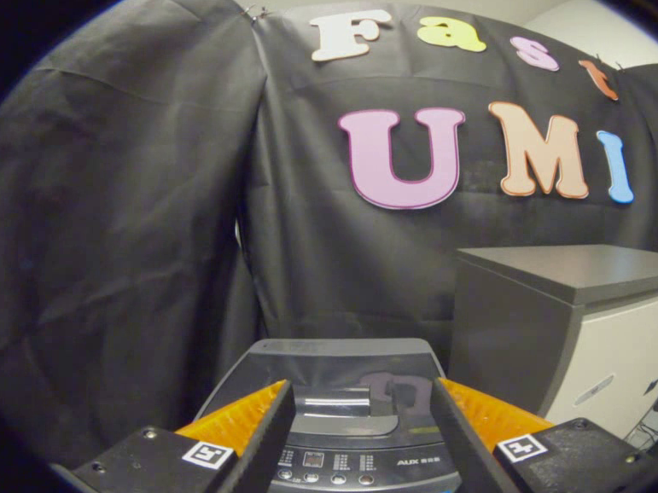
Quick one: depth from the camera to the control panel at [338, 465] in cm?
21.4
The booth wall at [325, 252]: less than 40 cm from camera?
No
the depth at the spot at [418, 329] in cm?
64.2
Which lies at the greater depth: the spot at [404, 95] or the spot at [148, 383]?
spot at [404, 95]
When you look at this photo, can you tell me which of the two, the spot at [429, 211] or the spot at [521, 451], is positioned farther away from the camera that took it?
spot at [429, 211]
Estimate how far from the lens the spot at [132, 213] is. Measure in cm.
40.8
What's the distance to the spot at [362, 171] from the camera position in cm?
63.1
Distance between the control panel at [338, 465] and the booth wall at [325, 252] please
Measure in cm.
52.4
